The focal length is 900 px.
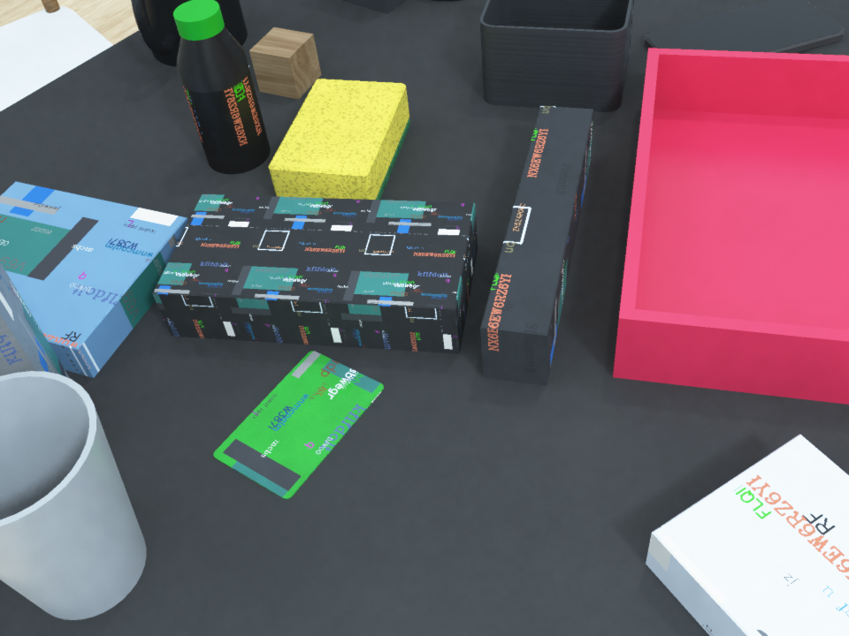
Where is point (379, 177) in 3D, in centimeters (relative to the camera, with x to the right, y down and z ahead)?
(-3.0, -9.5, 60.6)

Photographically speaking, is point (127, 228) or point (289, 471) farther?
point (127, 228)

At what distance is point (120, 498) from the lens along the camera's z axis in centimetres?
40.0

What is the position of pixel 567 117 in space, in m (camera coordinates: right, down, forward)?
(0.094, -0.131, 0.587)

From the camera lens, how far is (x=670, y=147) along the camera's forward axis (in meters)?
0.62

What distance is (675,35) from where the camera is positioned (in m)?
0.71

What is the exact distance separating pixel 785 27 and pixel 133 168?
513 millimetres

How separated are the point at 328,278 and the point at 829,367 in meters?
0.27

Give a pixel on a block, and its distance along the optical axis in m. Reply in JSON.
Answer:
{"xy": [286, 63], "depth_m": 0.686}

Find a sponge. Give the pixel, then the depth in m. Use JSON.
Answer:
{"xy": [342, 140], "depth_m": 0.604}

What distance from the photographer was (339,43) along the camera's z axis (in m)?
0.76

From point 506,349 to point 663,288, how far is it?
117 mm

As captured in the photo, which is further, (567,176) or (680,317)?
(567,176)

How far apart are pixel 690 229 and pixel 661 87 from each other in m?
0.13

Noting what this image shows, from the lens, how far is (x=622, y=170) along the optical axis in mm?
612

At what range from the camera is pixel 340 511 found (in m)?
0.45

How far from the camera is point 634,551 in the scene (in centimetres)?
42.1

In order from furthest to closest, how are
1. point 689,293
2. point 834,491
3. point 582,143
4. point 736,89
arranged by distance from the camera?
point 736,89, point 582,143, point 689,293, point 834,491

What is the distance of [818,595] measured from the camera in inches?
14.47
